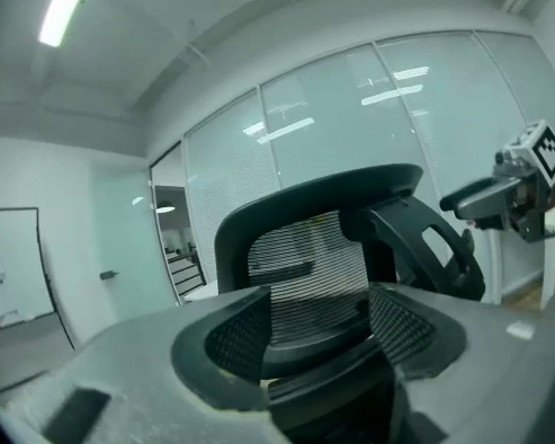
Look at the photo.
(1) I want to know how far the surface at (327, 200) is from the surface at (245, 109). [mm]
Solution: 1659 mm
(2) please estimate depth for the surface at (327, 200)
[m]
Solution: 0.122 m
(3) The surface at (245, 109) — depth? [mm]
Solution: 1394 mm
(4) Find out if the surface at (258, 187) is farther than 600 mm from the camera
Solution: Yes
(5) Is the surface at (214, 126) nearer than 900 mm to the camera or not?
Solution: No
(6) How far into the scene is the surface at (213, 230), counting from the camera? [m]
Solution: 1.691 m
